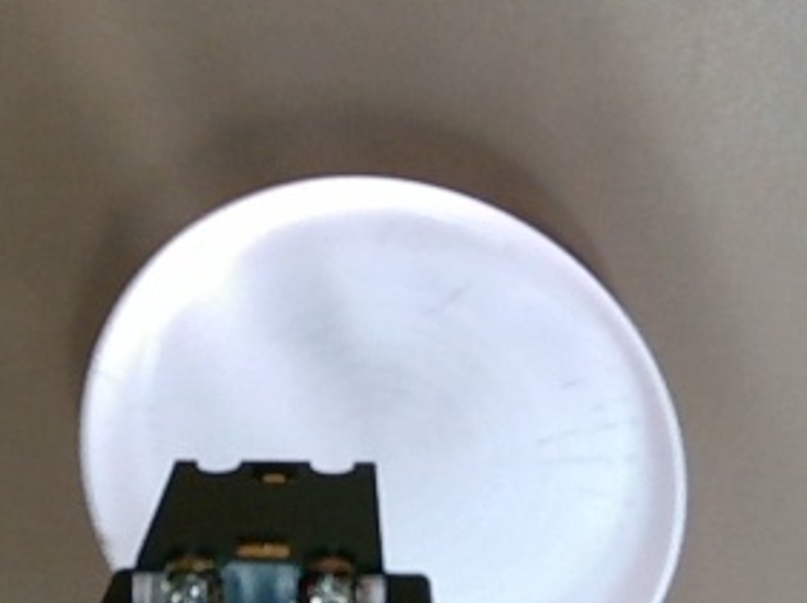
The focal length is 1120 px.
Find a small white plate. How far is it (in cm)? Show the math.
Position in the image: (340, 320)
Edge pixels: (110, 321), (682, 513)
Size in the image = √((682 - 110)² + (513 - 321)²) = 603 px
Real size ≈ 18.0 cm
Depth = focal length × real size / size in the image = 1120 × 18.0 / 603 = 33.4 cm
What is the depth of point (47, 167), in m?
0.359
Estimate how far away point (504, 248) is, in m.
0.325
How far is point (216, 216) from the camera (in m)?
0.329
